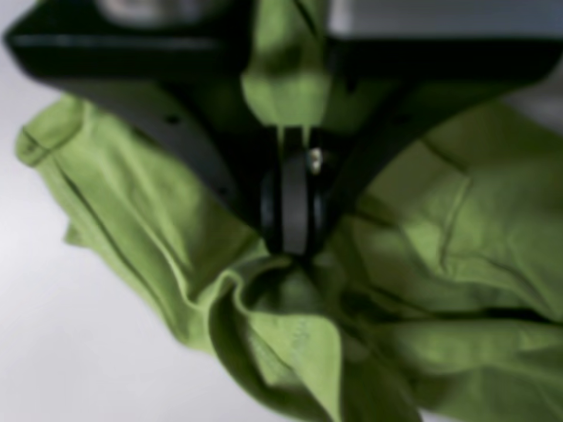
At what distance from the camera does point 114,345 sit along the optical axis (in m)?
0.146

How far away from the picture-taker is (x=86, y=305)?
0.473 ft

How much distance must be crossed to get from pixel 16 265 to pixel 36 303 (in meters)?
0.019

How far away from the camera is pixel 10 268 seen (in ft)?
0.459

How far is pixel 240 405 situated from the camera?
153 millimetres

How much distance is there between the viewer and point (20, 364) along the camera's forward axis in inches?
5.42

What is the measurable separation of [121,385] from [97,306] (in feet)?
0.124

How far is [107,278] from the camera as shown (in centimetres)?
14.5

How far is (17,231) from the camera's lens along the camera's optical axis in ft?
0.465

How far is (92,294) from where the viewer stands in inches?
5.70

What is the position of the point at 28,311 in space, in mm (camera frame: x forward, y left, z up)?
(140, 110, -44)

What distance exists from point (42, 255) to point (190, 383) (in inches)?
3.51

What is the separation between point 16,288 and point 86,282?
1.10 inches

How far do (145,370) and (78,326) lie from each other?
0.036 meters

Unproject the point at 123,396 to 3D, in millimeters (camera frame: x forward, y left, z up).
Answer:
(146, 72, -85)

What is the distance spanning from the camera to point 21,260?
0.141 metres

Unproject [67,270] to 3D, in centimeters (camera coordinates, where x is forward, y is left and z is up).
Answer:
(14.3, 9.6, -2.7)

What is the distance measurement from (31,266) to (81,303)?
2.6cm
